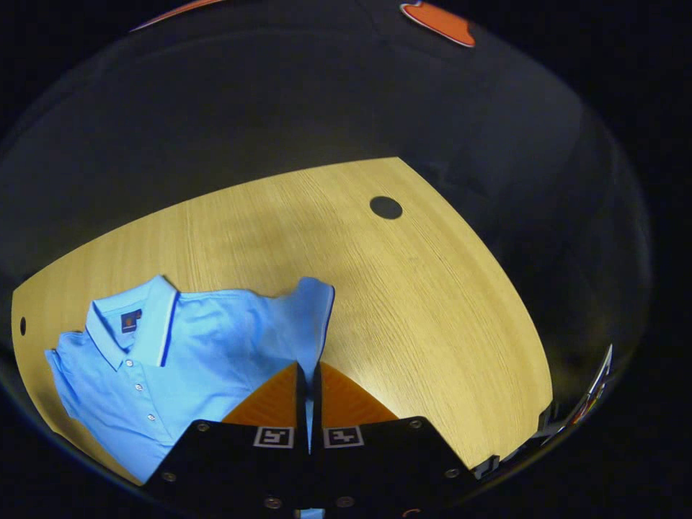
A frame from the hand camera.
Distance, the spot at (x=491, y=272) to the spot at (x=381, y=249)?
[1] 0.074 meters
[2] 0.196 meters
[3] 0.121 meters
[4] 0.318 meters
[2]
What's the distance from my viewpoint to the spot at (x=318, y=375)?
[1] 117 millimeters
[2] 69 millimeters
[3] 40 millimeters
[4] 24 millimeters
[1]
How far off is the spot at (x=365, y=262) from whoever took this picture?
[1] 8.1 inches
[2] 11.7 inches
[2]
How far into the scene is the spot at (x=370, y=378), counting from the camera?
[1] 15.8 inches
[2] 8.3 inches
[2]
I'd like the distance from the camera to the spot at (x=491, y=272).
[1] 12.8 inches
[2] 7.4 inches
[1]
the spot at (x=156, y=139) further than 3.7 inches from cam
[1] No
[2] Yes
[2]
